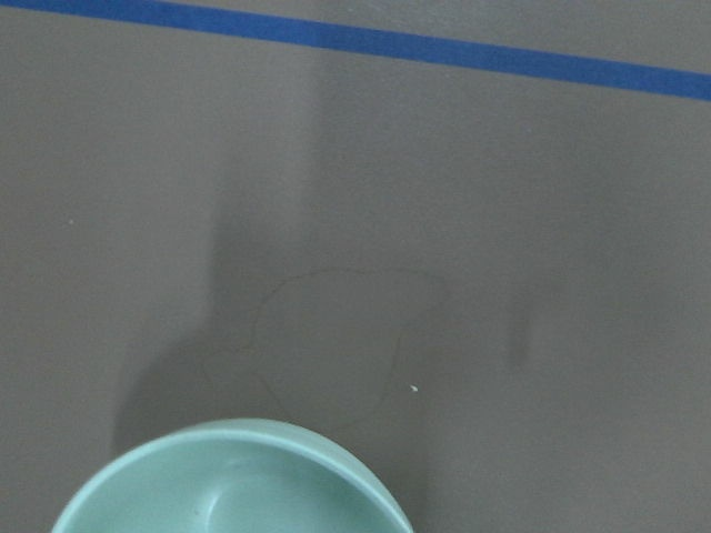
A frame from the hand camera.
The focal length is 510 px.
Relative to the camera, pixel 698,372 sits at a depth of 20.1 cm.
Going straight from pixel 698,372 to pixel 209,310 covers 19.7 cm.
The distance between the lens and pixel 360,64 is 20.3 cm.
